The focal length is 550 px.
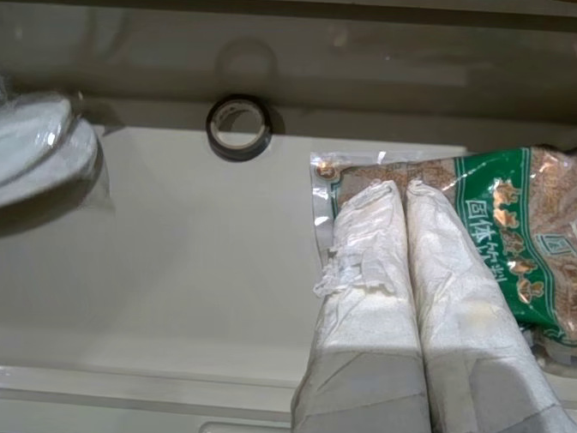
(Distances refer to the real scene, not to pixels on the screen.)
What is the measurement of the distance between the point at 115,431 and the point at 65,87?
1.283ft

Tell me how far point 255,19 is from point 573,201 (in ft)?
1.011

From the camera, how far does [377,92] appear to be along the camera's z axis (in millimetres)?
501

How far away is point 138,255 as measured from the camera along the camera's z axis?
0.537 m

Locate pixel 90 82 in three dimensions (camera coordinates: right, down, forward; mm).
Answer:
(-188, -128, 556)

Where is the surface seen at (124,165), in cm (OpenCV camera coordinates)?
(-15.9, -5.0, 56.5)

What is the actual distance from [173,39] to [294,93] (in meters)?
0.126

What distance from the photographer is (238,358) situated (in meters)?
0.498

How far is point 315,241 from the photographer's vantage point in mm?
518

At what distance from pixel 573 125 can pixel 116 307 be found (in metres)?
0.471

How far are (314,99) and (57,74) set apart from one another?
0.795ft

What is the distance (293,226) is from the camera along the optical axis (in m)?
0.525

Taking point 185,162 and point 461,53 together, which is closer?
point 461,53

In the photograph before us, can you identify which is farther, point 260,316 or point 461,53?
point 260,316

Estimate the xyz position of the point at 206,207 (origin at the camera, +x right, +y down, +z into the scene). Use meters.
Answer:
(-0.077, -0.008, 0.542)

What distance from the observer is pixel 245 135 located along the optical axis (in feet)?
1.808

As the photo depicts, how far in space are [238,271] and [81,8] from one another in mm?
248

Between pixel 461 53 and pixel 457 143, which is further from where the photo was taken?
pixel 457 143

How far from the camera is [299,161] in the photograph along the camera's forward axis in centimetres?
54.1

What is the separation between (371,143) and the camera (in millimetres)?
537

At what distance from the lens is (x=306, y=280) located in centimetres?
50.9
